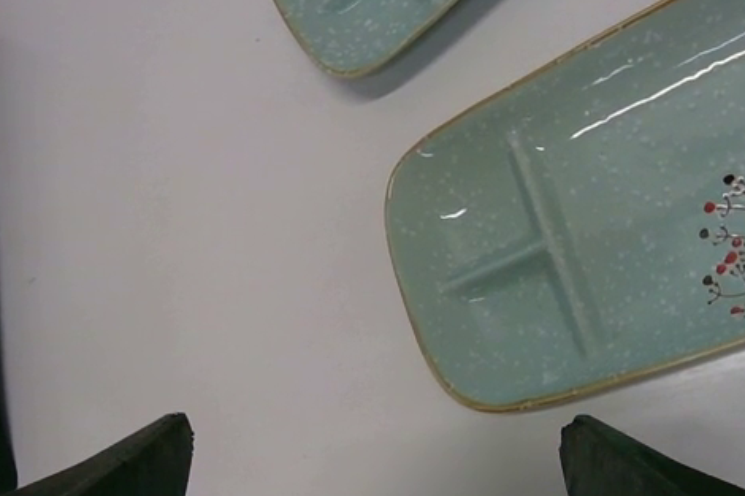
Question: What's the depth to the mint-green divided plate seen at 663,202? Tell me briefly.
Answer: The mint-green divided plate seen at 663,202 lies at roughly 253 mm from the camera.

